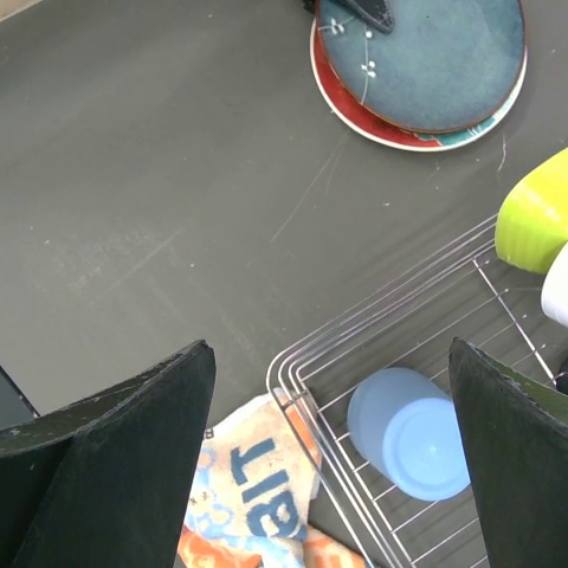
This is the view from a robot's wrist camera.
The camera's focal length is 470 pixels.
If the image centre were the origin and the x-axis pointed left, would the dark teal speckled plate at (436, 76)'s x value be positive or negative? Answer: negative
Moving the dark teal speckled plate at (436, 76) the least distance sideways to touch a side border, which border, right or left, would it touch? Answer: right
